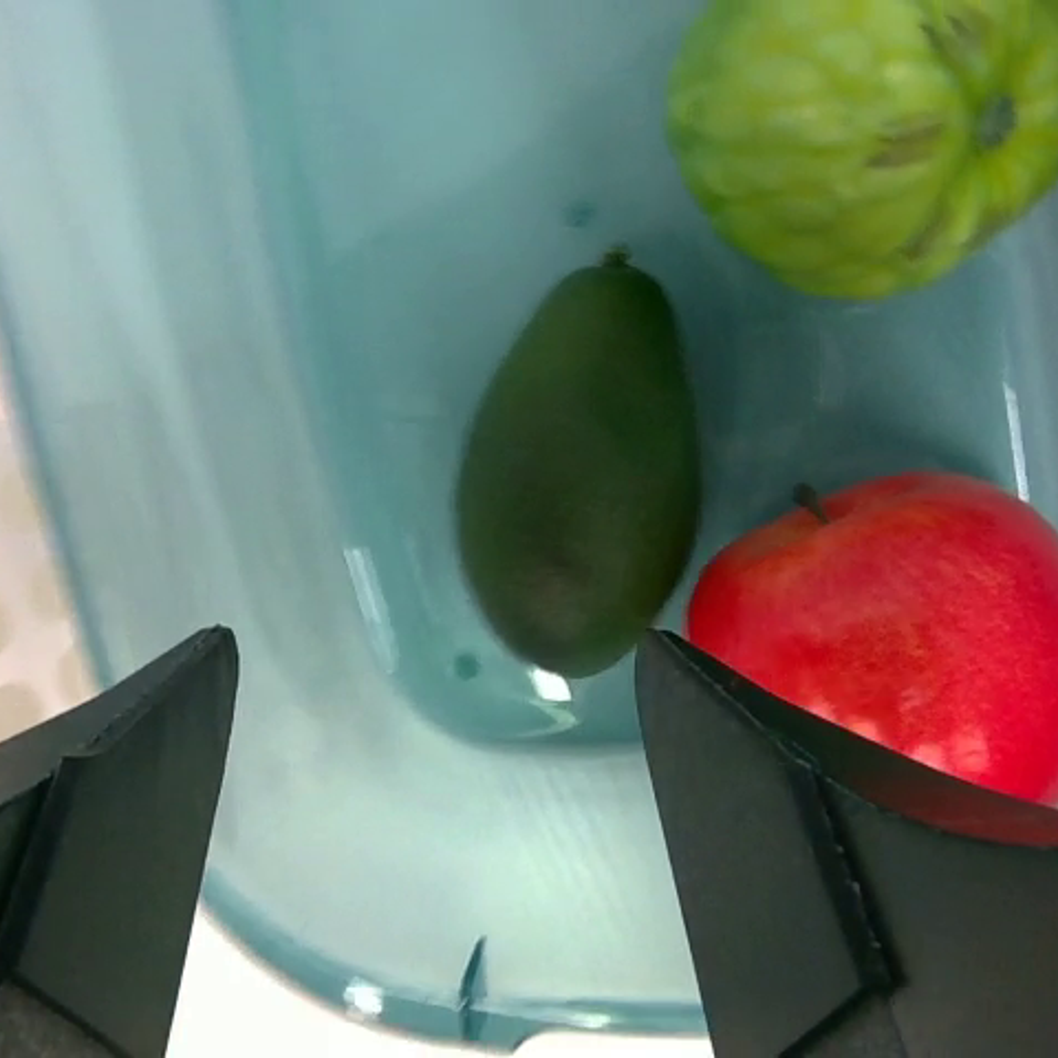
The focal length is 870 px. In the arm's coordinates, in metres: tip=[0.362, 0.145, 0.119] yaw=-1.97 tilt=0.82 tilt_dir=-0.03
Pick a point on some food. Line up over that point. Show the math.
Food: at (578, 474)
Spot straight below the gripper: (518, 597)
Error right in the picture ≈ 0.015 m
Error up in the picture ≈ 0.028 m
Picture right, in the arm's axes = (cos(yaw), sin(yaw)) = (cos(-1.97), sin(-1.97)) = (-0.389, -0.921)
Picture up, in the arm's axes = (-sin(yaw), cos(yaw)) = (0.921, -0.389)
Move = error right × picture right + error up × picture up = 0.015 × (-0.389, -0.921) + 0.028 × (0.921, -0.389) = (0.020, -0.025) m
Target = tip + move = (0.362, 0.145) + (0.020, -0.025) = (0.382, 0.120) m
Length of the move = √(0.020² + (-0.025)²) = 0.032 m
Lined up to begin with (within 0.02 m)? 0.032 ≥ 0.02, so no
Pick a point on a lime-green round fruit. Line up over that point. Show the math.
Lime-green round fruit: at (858, 142)
Spot straight below the gripper: (518, 597)
Error right in the picture ≈ 0.066 m
Error up in the picture ≈ 0.085 m
Picture right, in the arm's axes = (cos(yaw), sin(yaw)) = (cos(-1.97), sin(-1.97)) = (-0.389, -0.921)
Picture up, in the arm's axes = (-sin(yaw), cos(yaw)) = (0.921, -0.389)
Move = error right × picture right + error up × picture up = 0.066 × (-0.389, -0.921) + 0.085 × (0.921, -0.389) = (0.053, -0.094) m
Target = tip + move = (0.362, 0.145) + (0.053, -0.094) = (0.415, 0.051) m
Length of the move = √(0.053² + (-0.094)²) = 0.108 m
Lined up to begin with (within 0.02 m)? 0.108 ≥ 0.02, so no
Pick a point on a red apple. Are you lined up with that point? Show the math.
Red apple: at (915, 607)
Spot straight below the gripper: (518, 597)
Error right in the picture ≈ 0.079 m
Error up in the picture ≈ 0.006 m
Picture right, in the arm's axes = (cos(yaw), sin(yaw)) = (cos(-1.97), sin(-1.97)) = (-0.389, -0.921)
Picture up, in the arm's axes = (-sin(yaw), cos(yaw)) = (0.921, -0.389)
Move = error right × picture right + error up × picture up = 0.079 × (-0.389, -0.921) + 0.006 × (0.921, -0.389) = (-0.025, -0.075) m
Target = tip + move = (0.362, 0.145) + (-0.025, -0.075) = (0.337, 0.070) m
Length of the move = √((-0.025)² + (-0.075)²) = 0.079 m
Lined up (within 0.02 m)? 0.079 ≥ 0.02, so no
